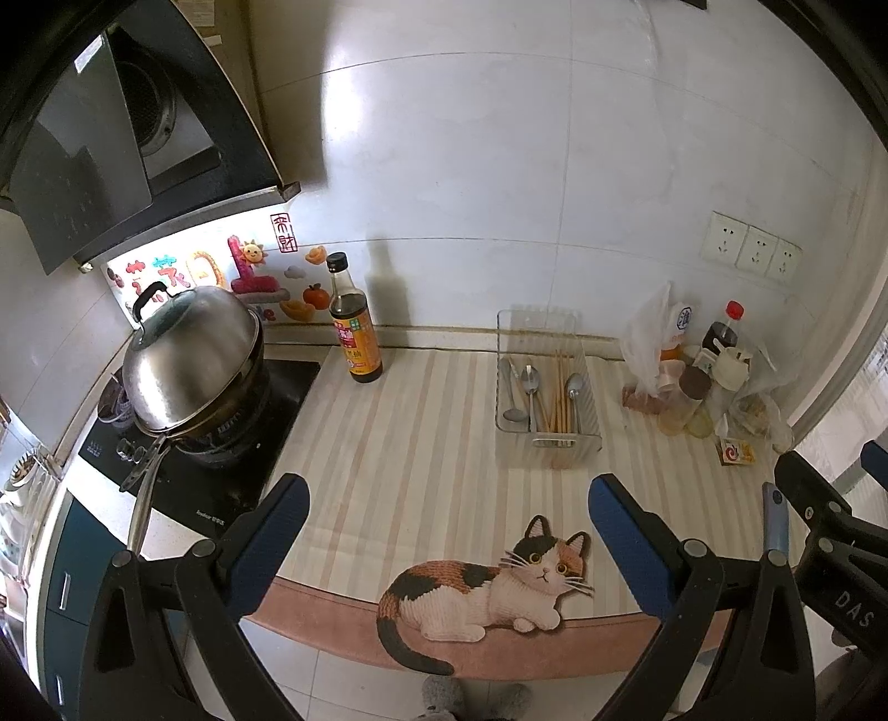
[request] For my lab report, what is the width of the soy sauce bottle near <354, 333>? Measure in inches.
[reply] 2.3 inches
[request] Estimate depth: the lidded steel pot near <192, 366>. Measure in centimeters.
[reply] 38.7 centimeters
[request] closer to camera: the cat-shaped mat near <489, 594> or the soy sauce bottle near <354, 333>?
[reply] The cat-shaped mat
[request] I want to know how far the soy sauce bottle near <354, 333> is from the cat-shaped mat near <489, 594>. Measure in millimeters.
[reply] 425 millimeters
